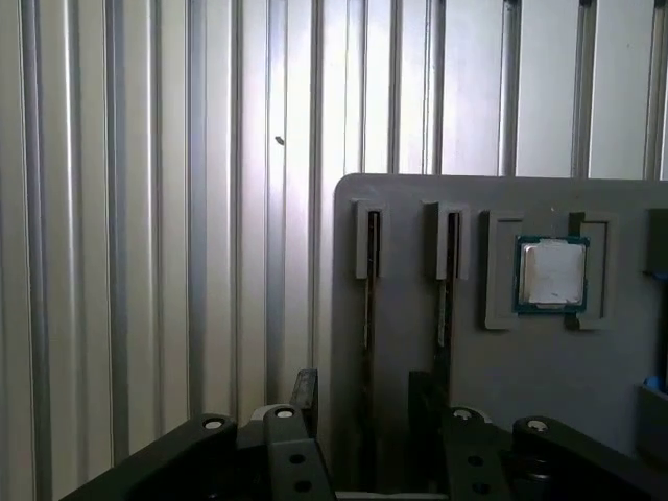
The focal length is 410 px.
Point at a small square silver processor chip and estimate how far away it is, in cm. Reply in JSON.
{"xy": [550, 284], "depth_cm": 19.6}
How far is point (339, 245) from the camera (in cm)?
20.7
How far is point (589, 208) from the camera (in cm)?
20.7
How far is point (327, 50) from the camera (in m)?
0.206
